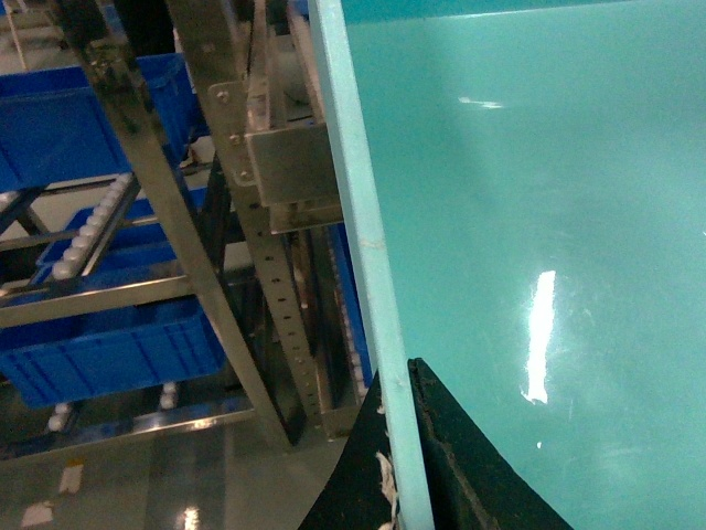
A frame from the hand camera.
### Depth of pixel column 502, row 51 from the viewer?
Roughly 186 mm.

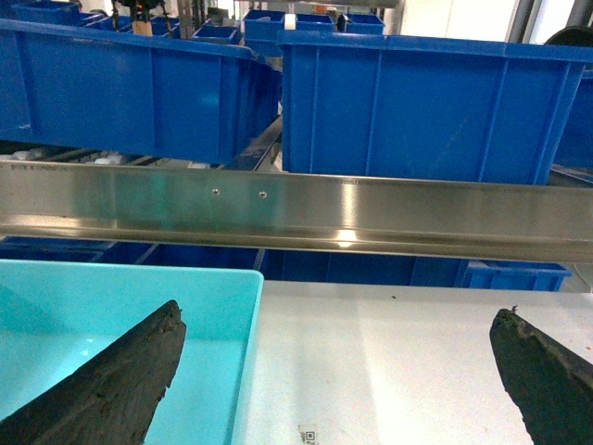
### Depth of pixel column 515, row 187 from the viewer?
Roughly 435 mm.

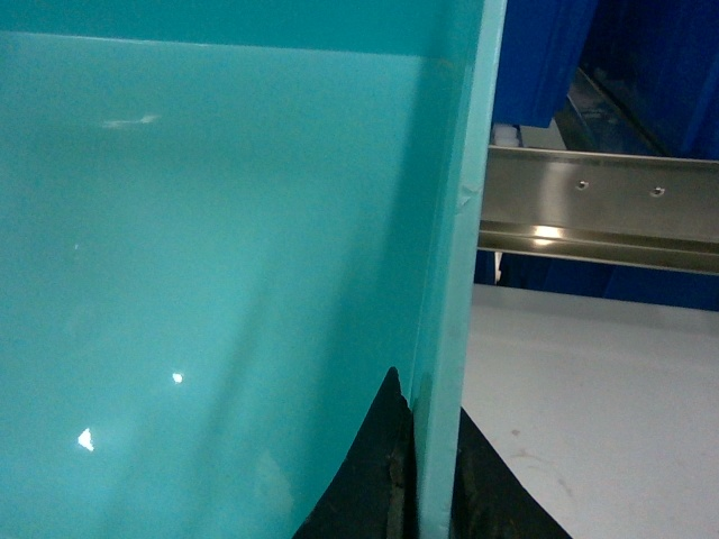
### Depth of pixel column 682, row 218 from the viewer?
Roughly 377 mm.

